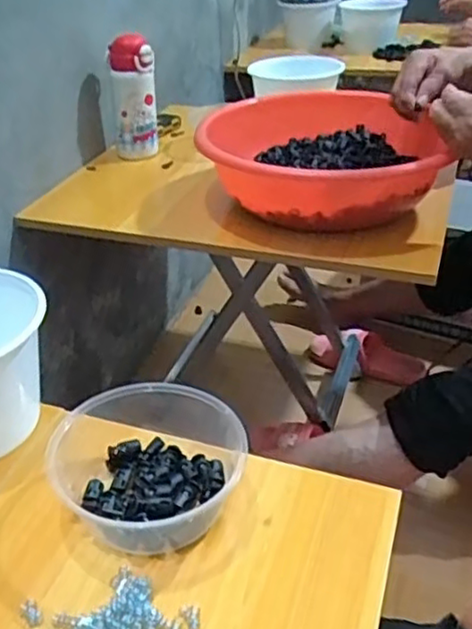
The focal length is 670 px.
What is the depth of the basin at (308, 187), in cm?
91.5
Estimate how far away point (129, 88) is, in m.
1.063
